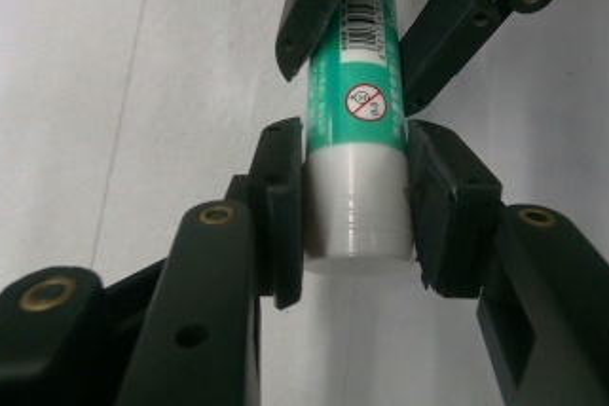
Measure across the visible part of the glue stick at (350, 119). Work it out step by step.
Real size ≈ 2.1 cm
Endpoints: (308, 122), (403, 117)
Size in pixels = √((403 − 308)² + (122 − 117)²) = 95 px
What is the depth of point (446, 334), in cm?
13.7
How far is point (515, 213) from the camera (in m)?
0.073
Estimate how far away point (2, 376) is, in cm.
4.4
